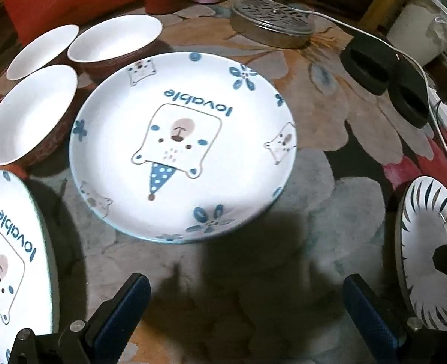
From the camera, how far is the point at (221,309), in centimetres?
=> Close to 15.1 centimetres.
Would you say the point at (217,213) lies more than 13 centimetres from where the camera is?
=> yes
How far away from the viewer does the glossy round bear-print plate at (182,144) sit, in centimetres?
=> It's roughly 19.5 centimetres from the lens.
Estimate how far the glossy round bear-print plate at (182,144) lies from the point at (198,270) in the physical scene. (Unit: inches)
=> Roughly 4.1 inches.
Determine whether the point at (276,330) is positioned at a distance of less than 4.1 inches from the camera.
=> no
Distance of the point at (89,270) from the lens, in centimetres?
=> It's 14.9 centimetres away.
